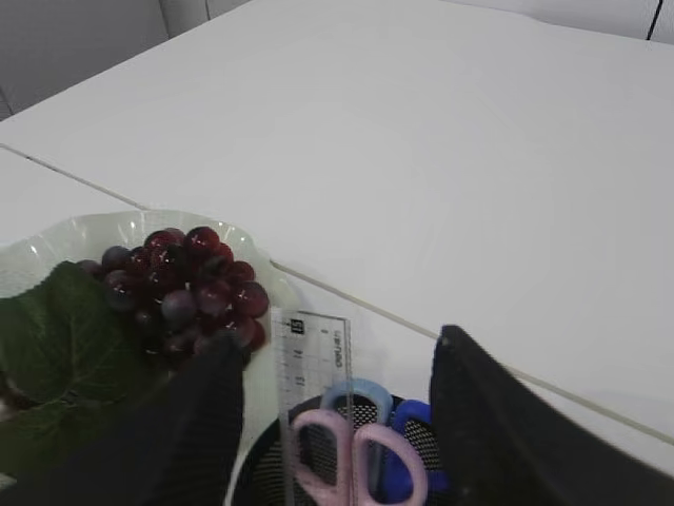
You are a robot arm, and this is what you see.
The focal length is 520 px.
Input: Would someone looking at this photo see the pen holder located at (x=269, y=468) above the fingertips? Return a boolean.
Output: False.
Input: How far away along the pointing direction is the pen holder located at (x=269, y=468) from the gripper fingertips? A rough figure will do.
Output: The gripper's remaining advance to be level with the pen holder located at (x=269, y=468) is 0.03 meters.
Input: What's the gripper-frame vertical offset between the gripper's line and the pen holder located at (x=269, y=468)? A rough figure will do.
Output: The gripper-frame vertical offset from the gripper line to the pen holder located at (x=269, y=468) comes out to 0.08 meters down.
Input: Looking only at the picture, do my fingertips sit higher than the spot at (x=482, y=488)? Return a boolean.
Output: True.
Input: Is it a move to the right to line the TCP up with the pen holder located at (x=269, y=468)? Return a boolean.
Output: false
